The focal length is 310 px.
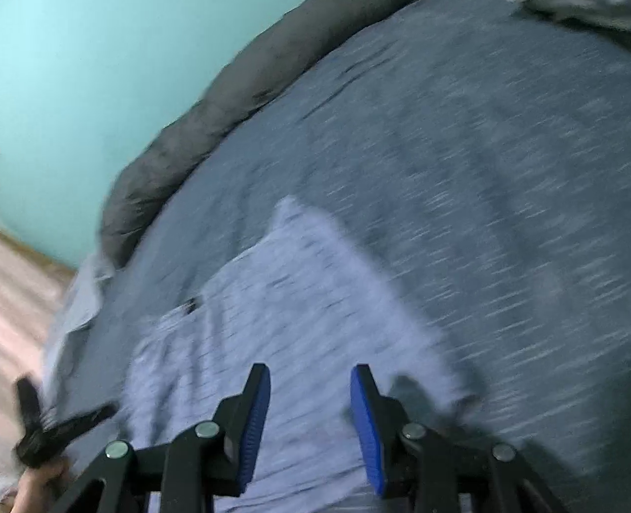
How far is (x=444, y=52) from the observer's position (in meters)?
0.28

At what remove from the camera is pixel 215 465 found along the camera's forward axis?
6.1cm

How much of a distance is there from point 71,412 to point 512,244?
1.15 m

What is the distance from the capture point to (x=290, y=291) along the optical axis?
0.725ft

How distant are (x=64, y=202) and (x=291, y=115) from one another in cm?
152.8

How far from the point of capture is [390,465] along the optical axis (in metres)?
0.06

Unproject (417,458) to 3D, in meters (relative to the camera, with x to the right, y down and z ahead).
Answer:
(0.026, 0.050, 0.062)

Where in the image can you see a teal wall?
(63, 55)

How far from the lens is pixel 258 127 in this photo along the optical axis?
65.7 centimetres

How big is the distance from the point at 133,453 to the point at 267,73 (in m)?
0.86

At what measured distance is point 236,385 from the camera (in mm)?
203

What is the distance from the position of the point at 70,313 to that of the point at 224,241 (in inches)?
55.39

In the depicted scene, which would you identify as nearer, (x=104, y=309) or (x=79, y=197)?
(x=104, y=309)

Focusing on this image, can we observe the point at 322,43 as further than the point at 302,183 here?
Yes

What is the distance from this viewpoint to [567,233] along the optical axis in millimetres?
104

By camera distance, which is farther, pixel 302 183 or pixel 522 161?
pixel 302 183

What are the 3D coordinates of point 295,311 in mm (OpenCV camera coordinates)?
(-14, 37, 207)

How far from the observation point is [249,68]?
734 millimetres
